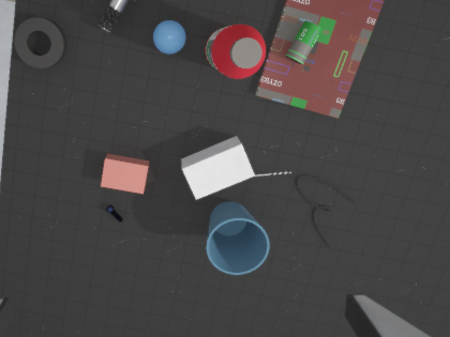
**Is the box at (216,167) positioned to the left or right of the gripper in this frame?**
right

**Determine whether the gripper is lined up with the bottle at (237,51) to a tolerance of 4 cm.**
no

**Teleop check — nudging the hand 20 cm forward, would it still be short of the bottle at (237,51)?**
yes

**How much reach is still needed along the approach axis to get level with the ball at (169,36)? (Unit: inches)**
15.9 in forward.

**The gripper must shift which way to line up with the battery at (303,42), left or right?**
right

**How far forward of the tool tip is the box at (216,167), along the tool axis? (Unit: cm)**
Approximately 39.9 cm.

